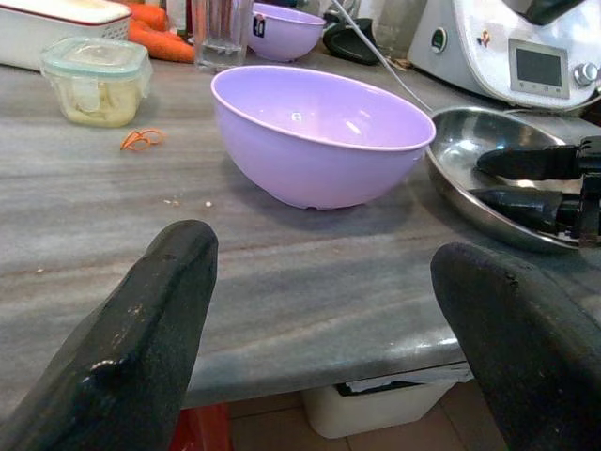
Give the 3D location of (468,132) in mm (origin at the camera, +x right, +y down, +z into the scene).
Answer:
(147, -83, 342)

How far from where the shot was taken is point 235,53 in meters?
0.462

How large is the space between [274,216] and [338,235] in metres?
0.041

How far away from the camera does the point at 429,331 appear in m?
0.185

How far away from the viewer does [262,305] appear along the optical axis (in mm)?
177

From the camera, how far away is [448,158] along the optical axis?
0.333 m

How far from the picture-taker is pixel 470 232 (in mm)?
264

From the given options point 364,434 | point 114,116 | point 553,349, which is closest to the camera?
point 553,349

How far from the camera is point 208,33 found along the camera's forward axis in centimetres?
43.8

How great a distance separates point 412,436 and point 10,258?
0.950m

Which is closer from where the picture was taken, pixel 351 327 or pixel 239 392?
pixel 239 392

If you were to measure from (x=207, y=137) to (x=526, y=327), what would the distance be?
11.32 inches

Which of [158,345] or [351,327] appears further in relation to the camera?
[351,327]

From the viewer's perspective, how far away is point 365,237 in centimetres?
23.8

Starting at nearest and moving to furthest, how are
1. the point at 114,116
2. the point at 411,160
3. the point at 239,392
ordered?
1. the point at 239,392
2. the point at 411,160
3. the point at 114,116

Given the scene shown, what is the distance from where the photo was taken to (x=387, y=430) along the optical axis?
0.894 meters

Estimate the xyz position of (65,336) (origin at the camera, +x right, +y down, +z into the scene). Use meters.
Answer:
(-0.093, 0.044, 0.146)

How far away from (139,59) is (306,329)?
0.845ft

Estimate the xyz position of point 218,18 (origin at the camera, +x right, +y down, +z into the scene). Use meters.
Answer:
(-0.098, -0.233, 0.427)

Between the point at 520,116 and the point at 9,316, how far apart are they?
661 millimetres

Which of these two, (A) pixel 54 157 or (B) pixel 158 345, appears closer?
(B) pixel 158 345

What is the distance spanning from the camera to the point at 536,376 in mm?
65

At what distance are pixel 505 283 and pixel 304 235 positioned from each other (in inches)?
6.22
